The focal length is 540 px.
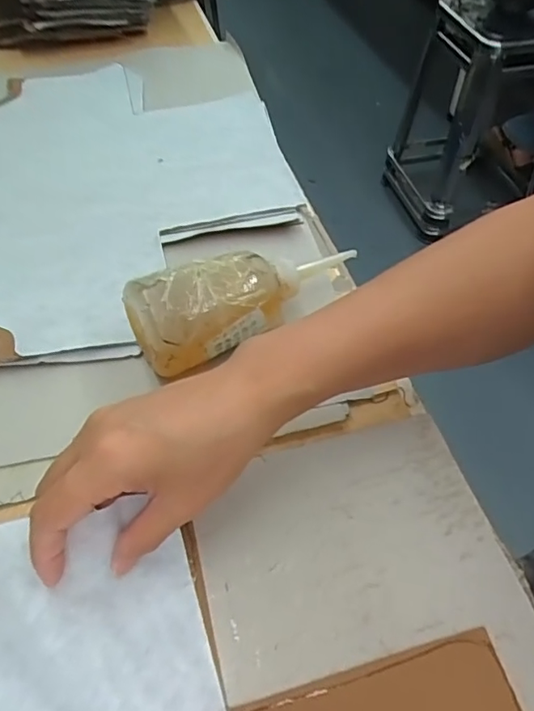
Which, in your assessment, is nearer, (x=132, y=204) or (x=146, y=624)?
(x=146, y=624)

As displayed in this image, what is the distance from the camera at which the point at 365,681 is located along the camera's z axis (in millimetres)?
260

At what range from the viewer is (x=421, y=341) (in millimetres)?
285

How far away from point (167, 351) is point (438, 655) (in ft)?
0.72

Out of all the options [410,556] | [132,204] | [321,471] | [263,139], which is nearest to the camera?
[410,556]

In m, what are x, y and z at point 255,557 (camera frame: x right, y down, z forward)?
(-0.006, 0.112, 0.297)

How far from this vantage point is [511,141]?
53.87 inches

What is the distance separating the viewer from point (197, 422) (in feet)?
0.83

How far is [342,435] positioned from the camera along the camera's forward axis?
0.34 metres

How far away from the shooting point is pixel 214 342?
0.34m

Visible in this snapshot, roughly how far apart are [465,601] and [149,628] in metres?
0.16

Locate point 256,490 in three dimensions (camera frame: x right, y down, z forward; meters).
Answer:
(-0.006, 0.080, 0.321)

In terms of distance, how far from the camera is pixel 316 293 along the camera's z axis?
414 millimetres

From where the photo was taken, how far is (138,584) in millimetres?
282

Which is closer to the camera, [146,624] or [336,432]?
[146,624]

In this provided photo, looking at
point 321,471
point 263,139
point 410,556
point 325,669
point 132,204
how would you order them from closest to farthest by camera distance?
point 325,669 < point 410,556 < point 321,471 < point 132,204 < point 263,139

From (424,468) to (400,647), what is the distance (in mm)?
99

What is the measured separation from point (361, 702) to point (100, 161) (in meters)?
0.48

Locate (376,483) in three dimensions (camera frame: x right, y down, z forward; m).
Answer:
(0.065, 0.076, 0.320)

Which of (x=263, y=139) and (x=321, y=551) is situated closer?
(x=321, y=551)

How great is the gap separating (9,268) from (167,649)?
0.31 m

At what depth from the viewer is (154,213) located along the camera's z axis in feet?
1.52

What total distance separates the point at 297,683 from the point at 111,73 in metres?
0.60
